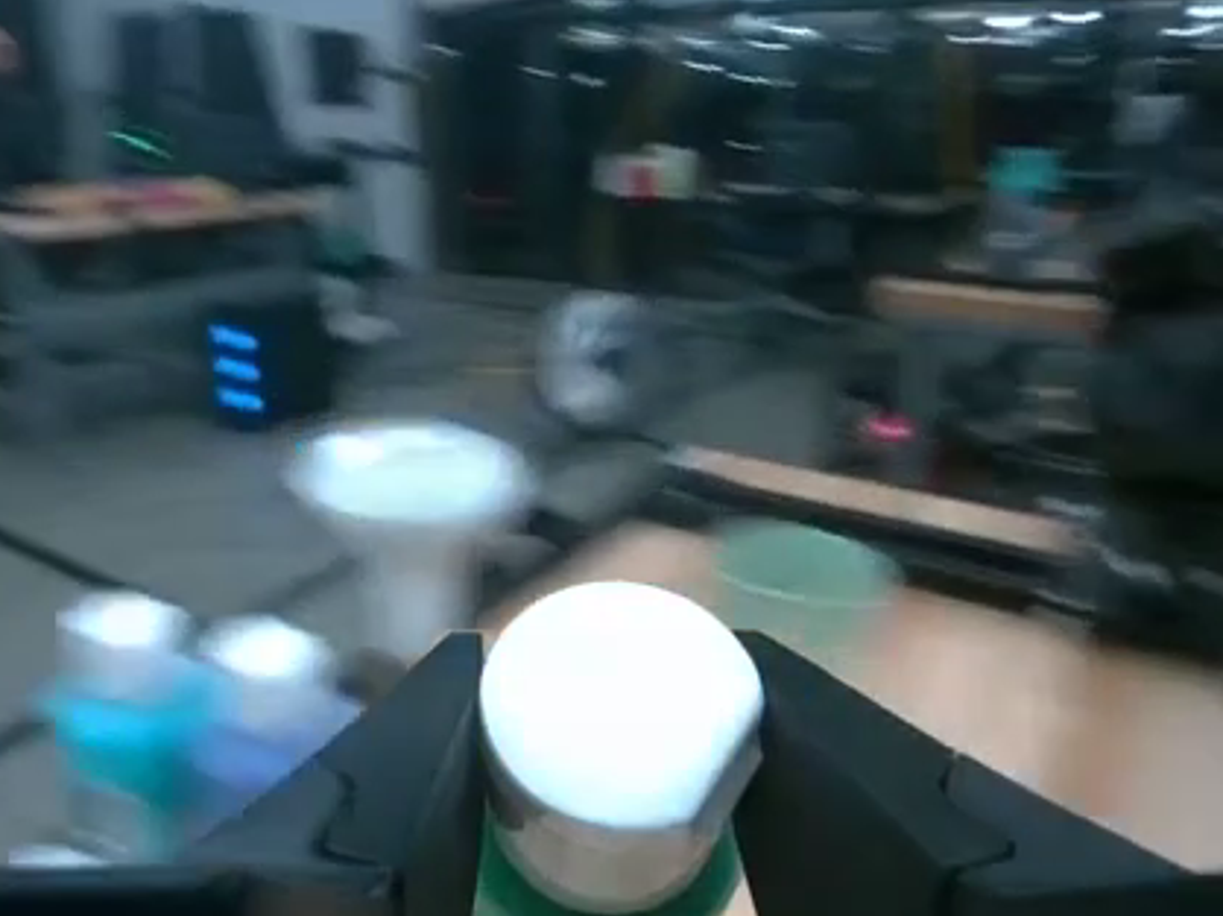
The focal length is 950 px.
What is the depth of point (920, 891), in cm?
6.2
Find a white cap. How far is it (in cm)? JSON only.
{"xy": [618, 692], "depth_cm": 9.0}
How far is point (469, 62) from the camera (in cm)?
491.3
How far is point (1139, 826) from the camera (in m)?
0.438
